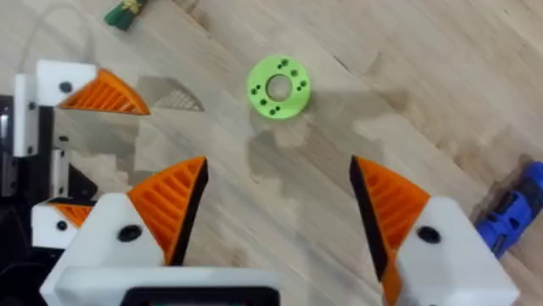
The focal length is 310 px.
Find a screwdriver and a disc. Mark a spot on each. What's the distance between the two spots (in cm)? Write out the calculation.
Screwdriver: pixel (513, 213), depth: about 42.3 cm
Disc: pixel (278, 86), depth: about 44.5 cm
Difference in the image plane: about 36.7 cm
Depth difference = 44.5 - 42.3 = 2.2 cm
Straight-line distance = sqrt(difference in the image plane^2 + depth difference^2) = sqrt(36.7^2 + 2.2^2) = 36.8 cm
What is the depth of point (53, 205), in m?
0.298
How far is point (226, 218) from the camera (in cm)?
48.1
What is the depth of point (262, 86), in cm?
43.0
